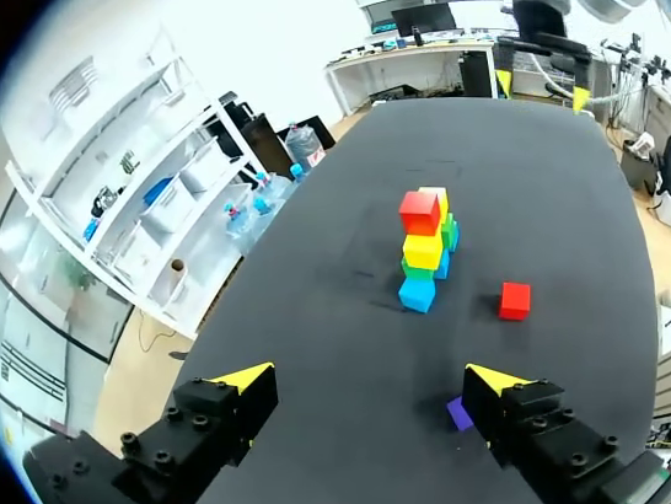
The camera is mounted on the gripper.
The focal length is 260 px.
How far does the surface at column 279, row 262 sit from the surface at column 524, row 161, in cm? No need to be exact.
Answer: My estimate is 48 cm.
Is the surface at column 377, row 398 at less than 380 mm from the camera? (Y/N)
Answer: Y.
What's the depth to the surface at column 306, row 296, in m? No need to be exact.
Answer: Roughly 0.37 m.
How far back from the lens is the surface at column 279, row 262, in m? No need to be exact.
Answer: 0.44 m, roughly.
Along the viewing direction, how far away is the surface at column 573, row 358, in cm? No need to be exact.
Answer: Estimated at 16 cm.
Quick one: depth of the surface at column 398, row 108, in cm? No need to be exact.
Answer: Close to 69 cm.
